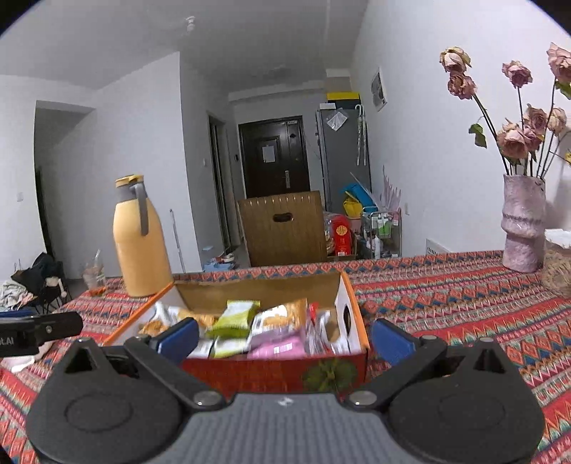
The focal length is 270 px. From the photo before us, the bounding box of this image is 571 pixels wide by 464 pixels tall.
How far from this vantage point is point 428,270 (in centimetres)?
57.5

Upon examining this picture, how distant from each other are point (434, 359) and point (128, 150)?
3369mm

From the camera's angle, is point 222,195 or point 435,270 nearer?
point 435,270

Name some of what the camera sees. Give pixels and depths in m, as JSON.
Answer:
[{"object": "open red-and-orange cardboard box", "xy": [271, 375], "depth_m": 0.252}, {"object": "orange cracker packet", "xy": [282, 314], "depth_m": 0.299}, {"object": "tall yellow thermos jug", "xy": [141, 239], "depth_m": 0.576}]

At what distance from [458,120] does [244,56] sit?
2986 millimetres

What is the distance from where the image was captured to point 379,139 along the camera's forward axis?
2224mm

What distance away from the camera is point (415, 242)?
164.6 cm

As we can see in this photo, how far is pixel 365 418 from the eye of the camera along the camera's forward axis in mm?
49

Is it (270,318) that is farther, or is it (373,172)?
(373,172)

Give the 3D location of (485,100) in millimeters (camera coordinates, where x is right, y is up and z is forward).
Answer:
(707, 557, 616)

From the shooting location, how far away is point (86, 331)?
43.1 centimetres

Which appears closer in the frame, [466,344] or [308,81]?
[466,344]

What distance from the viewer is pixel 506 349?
0.259 meters

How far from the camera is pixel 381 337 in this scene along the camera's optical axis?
0.118 meters

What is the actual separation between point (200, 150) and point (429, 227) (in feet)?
8.867

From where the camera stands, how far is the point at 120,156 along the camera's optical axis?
255.7 centimetres

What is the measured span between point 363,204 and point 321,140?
0.914 m

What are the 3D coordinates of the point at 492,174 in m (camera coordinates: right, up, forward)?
(0.745, 0.302, 0.710)
